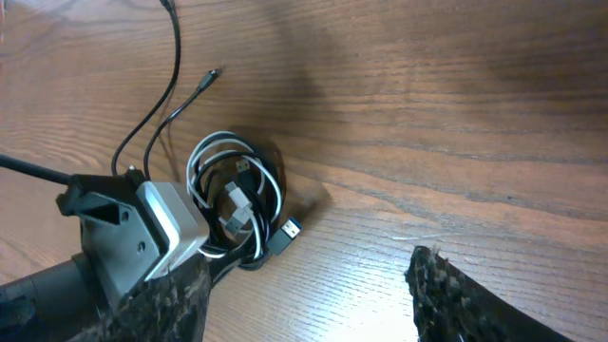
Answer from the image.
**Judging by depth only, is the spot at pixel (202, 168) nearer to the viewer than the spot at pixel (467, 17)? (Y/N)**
N.

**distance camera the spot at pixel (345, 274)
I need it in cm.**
About 23.9 centimeters from the camera.

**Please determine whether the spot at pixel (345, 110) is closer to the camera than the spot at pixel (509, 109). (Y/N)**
N.

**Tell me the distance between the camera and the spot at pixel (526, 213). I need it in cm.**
Maybe 18.0 centimeters.

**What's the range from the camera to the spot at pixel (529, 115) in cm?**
Looks like 18.1 centimeters.

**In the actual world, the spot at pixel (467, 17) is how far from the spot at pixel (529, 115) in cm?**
~7.5 centimeters

